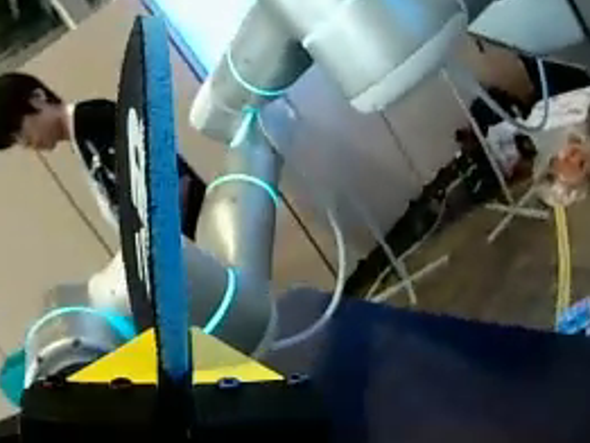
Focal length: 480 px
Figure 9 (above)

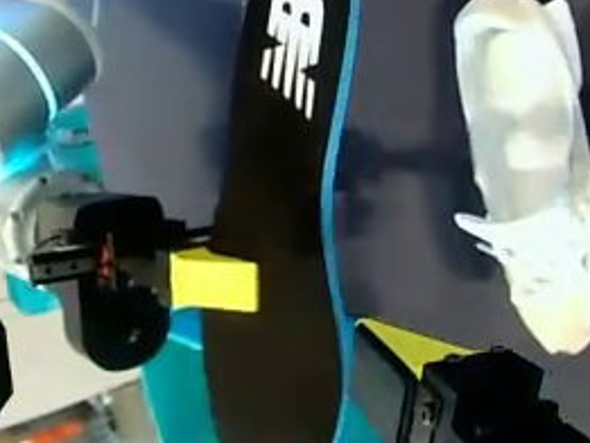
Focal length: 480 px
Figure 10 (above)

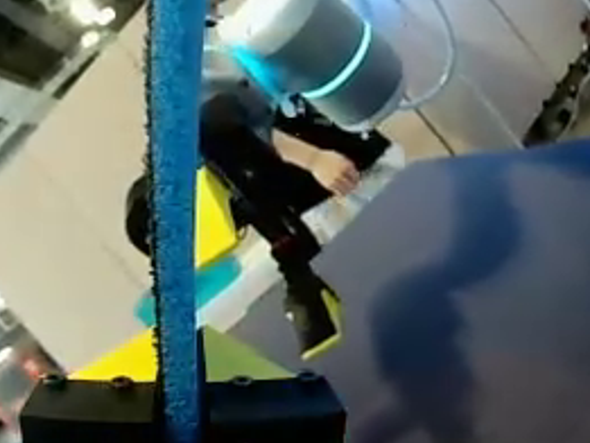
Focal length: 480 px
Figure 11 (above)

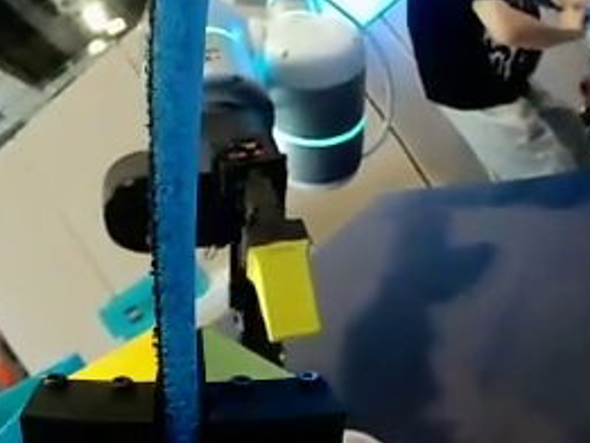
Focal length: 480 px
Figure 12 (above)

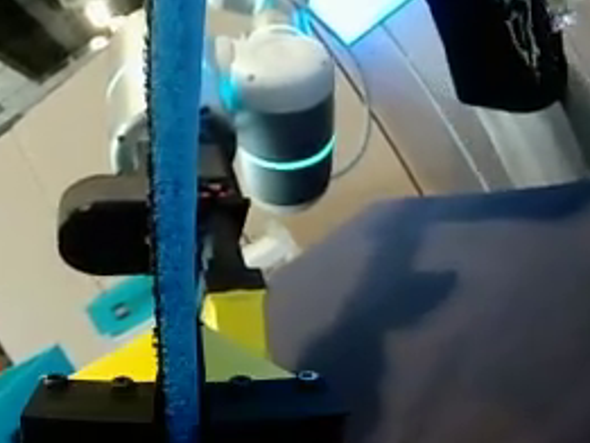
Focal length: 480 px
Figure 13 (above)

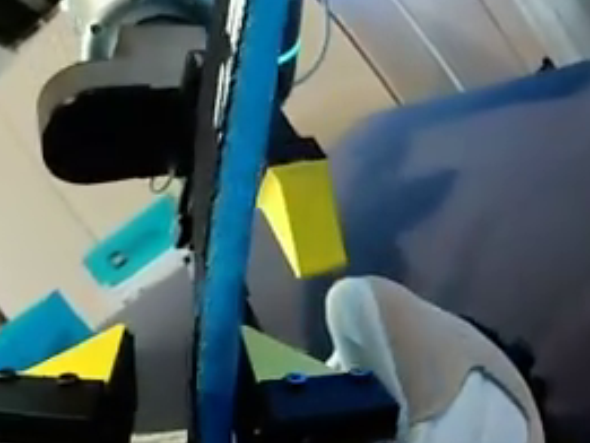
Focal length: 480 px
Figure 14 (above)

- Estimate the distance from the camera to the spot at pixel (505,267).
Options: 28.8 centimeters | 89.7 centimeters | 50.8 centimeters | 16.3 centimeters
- 28.8 centimeters
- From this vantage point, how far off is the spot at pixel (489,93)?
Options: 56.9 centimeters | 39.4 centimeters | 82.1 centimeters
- 56.9 centimeters
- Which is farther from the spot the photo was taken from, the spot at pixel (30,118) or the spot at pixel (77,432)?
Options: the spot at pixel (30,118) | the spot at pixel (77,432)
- the spot at pixel (30,118)
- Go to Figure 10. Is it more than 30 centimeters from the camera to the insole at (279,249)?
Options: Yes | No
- No
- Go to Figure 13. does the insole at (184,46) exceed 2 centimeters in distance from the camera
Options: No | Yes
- Yes
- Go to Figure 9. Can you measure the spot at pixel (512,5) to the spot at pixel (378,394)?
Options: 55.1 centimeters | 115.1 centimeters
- 55.1 centimeters
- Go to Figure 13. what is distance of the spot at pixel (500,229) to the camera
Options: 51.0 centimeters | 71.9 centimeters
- 51.0 centimeters
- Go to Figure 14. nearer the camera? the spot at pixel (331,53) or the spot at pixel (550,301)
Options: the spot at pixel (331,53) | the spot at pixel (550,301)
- the spot at pixel (550,301)
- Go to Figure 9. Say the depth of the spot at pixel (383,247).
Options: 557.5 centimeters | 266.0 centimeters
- 266.0 centimeters
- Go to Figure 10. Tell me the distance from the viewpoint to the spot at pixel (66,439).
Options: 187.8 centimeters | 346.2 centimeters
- 346.2 centimeters
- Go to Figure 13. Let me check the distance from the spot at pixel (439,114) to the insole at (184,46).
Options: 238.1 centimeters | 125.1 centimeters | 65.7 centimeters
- 238.1 centimeters
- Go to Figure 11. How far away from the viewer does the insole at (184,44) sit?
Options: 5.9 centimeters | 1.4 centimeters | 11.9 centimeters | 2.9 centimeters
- 5.9 centimeters
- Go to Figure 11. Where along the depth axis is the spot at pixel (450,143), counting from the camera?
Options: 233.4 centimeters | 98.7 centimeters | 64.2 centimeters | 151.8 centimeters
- 233.4 centimeters
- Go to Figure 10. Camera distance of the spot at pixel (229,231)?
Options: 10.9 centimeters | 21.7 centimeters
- 21.7 centimeters
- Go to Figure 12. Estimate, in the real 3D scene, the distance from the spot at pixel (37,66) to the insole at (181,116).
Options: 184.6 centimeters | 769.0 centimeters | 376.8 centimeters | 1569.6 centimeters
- 769.0 centimeters
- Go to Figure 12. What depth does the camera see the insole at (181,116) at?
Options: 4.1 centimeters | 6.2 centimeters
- 6.2 centimeters
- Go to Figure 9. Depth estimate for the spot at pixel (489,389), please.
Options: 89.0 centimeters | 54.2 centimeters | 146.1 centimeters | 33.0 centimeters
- 54.2 centimeters
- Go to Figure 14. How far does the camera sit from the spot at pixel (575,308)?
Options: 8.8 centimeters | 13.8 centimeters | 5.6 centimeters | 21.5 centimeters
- 21.5 centimeters
